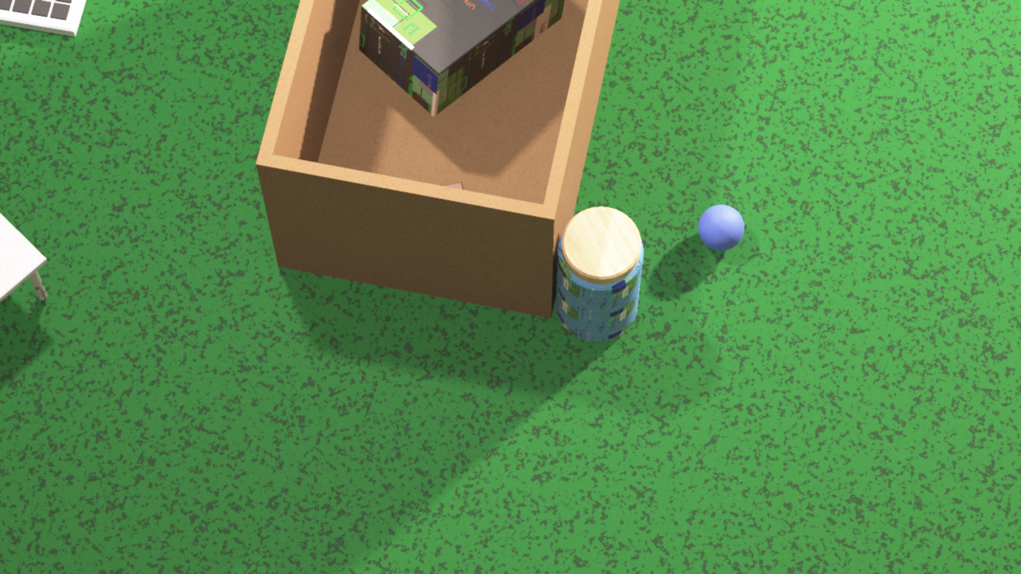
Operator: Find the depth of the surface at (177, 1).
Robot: 249 cm.
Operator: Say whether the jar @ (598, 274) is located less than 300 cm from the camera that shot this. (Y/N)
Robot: Y.
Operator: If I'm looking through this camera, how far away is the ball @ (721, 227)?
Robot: 235 cm.
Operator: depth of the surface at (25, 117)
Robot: 244 cm.
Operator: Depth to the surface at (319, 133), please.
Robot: 240 cm.
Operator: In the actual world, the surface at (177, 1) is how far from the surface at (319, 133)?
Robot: 22 cm.
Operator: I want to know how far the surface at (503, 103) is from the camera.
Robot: 245 cm.
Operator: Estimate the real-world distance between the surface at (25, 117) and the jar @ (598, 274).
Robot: 61 cm.
